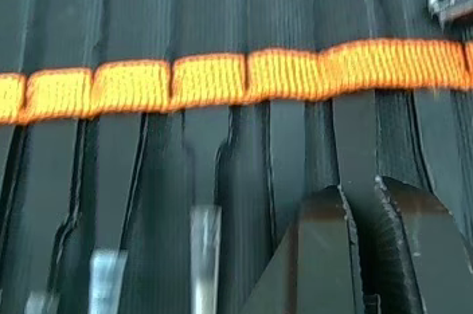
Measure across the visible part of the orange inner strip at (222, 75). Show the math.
Physical size ≈ 1.0 cm
Edge pixels: (221, 55), (225, 104)
Size in the image = √((225 − 221)² + (104 − 55)²) = 49 px
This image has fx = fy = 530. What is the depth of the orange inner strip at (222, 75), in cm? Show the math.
Distance from the camera = focal length × physical size / size in the image = 530 × 1.0 / 49 = 10.8 cm
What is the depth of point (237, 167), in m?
0.106
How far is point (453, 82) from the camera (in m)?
0.108
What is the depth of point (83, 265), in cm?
10.1
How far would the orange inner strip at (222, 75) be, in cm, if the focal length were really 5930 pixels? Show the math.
Distance from the camera = focal length × physical size / size in the image = 5930 × 1.0 / 49 = 121.0 cm
